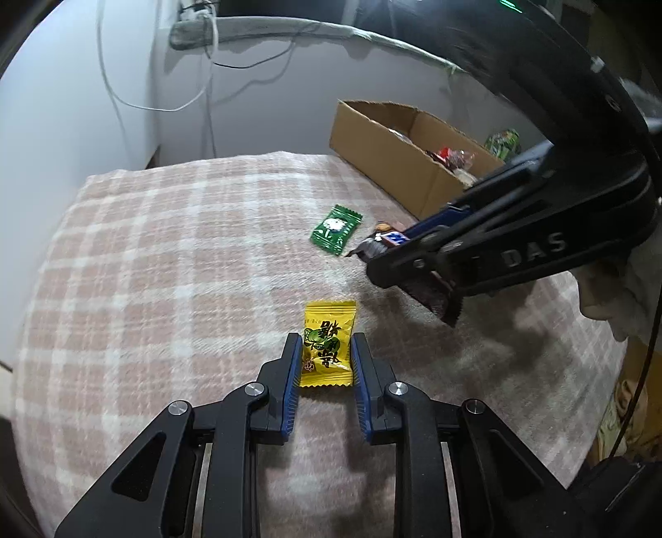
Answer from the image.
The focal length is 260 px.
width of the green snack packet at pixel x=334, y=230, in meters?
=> Approximately 0.023 m
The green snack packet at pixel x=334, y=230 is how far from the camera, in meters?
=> Approximately 0.186 m
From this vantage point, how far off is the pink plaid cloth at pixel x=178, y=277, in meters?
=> Approximately 0.143 m
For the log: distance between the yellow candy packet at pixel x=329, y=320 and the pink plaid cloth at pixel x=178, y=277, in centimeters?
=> Approximately 10.0 cm
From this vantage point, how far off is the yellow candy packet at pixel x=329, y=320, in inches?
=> Approximately 5.0 in
